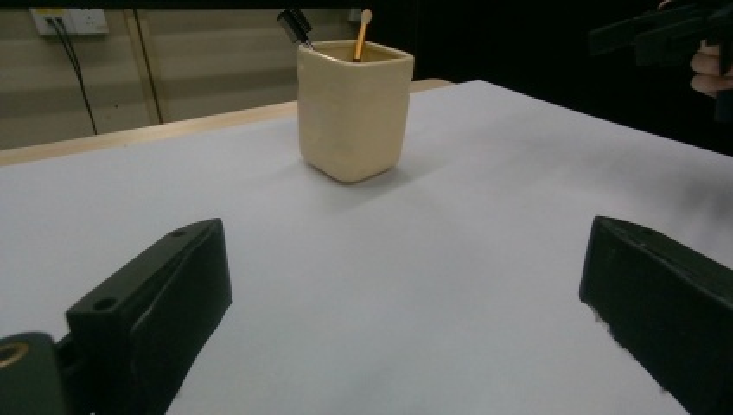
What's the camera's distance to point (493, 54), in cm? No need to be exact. That's 120cm.
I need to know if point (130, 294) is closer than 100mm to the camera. Yep
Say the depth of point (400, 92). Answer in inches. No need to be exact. 13in.
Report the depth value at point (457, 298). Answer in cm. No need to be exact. 24cm, roughly.
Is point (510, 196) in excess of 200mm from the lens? Yep
